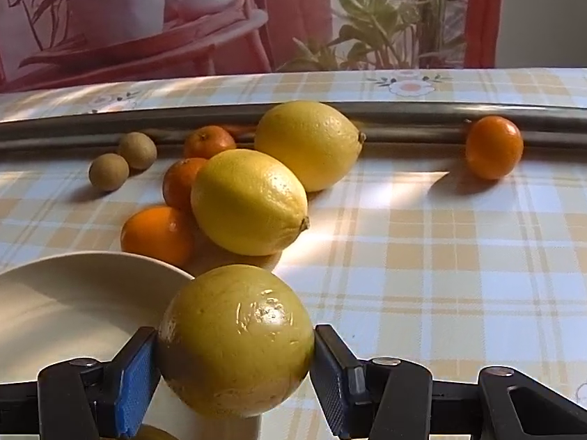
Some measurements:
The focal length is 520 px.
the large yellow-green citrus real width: 4.0 cm.
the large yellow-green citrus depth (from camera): 12.1 cm.
